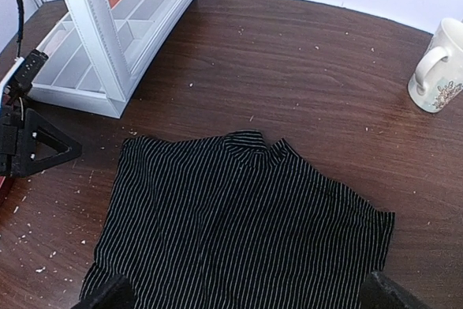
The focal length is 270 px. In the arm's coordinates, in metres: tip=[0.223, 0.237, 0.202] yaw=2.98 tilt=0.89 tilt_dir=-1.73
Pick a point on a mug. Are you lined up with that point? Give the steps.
Mug: at (457, 54)
Spot straight below the gripper: (248, 284)
Offset right in the image ≈ 0.282 m
Offset up in the image ≈ 0.232 m
Image right, in the arm's axes = (cos(yaw), sin(yaw)) = (cos(2.98), sin(2.98)) = (-0.987, 0.161)
Image up, in the arm's axes = (-sin(yaw), cos(yaw)) = (-0.161, -0.987)
Move = offset right × image right + offset up × image up = 0.282 × (-0.987, 0.161) + 0.232 × (-0.161, -0.987) = (-0.316, -0.184) m
Target = tip + move = (0.223, 0.237) + (-0.316, -0.184) = (-0.093, 0.053) m
Length of the move = √((-0.316)² + (-0.184)²) = 0.366 m
Lined up (within 0.02 m)? 0.366 ≥ 0.02, so no
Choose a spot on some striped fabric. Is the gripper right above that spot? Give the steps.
Striped fabric: at (237, 243)
Spot straight below the gripper: (248, 284)
Offset right in the image ≈ -0.012 m
Offset up in the image ≈ 0.046 m
Image right, in the arm's axes = (cos(yaw), sin(yaw)) = (cos(2.98), sin(2.98)) = (-0.987, 0.161)
Image up, in the arm's axes = (-sin(yaw), cos(yaw)) = (-0.161, -0.987)
Move = offset right × image right + offset up × image up = -0.012 × (-0.987, 0.161) + 0.046 × (-0.161, -0.987) = (0.004, -0.047) m
Target = tip + move = (0.223, 0.237) + (0.004, -0.047) = (0.227, 0.190) m
Length of the move = √(0.004² + (-0.047)²) = 0.047 m
Lined up (within 0.02 m)? 0.047 ≥ 0.02, so no
